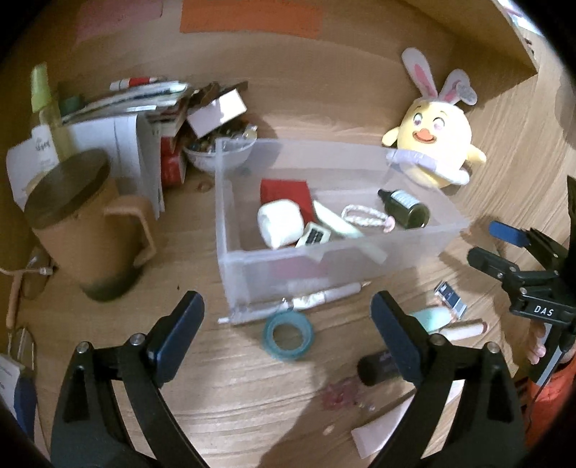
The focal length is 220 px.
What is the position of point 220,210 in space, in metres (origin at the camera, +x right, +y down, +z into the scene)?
(-0.046, -0.015, 0.145)

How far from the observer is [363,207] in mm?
281

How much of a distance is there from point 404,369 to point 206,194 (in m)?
0.28

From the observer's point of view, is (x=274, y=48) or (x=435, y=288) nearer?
(x=435, y=288)

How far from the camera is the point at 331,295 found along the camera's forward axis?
7.42 inches

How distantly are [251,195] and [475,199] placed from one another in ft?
1.43

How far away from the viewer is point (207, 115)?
0.772 ft

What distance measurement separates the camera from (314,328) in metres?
0.17

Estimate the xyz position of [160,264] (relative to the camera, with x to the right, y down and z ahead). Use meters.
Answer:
(-0.128, 0.032, 0.195)

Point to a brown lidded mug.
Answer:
(86, 223)

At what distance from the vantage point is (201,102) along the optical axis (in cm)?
20.7

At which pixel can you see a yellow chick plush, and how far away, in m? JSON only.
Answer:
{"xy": [436, 140], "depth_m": 0.292}

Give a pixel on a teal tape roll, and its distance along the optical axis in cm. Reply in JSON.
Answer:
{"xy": [288, 335], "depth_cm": 16.9}

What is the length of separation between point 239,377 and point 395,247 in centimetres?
16.4

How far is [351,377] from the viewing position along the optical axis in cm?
14.6

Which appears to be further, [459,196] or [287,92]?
[459,196]

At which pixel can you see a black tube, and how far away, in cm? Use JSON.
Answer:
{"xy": [378, 367], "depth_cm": 13.0}

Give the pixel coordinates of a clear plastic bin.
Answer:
[230,202]

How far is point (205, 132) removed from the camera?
0.25 meters

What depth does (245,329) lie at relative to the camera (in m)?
0.17

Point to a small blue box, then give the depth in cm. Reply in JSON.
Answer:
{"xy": [450, 297], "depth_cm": 19.9}

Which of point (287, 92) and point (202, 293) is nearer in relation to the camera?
point (202, 293)

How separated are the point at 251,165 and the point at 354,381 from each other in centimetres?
24.8
